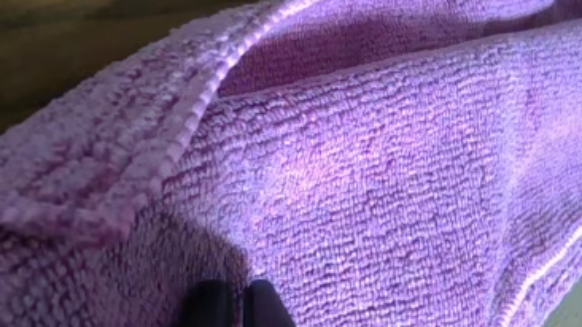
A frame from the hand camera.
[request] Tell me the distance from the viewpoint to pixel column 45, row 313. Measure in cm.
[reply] approx. 6.7 cm
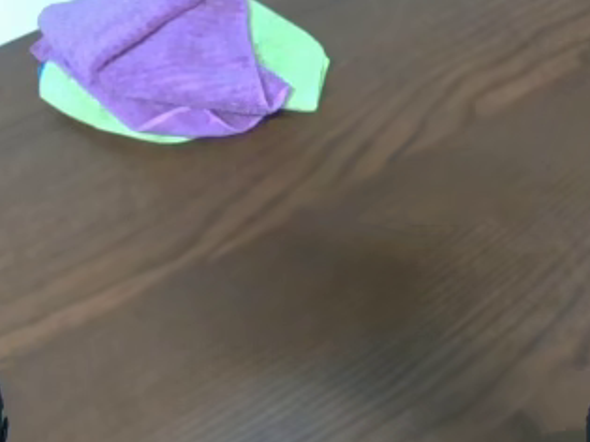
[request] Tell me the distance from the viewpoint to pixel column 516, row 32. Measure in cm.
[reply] approx. 50.1 cm
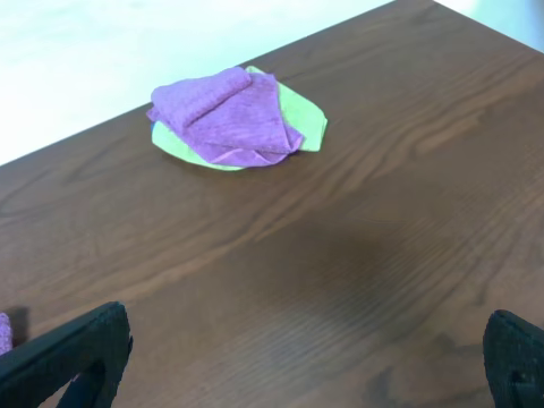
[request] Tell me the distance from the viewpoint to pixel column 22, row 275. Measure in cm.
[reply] approx. 45.3 cm
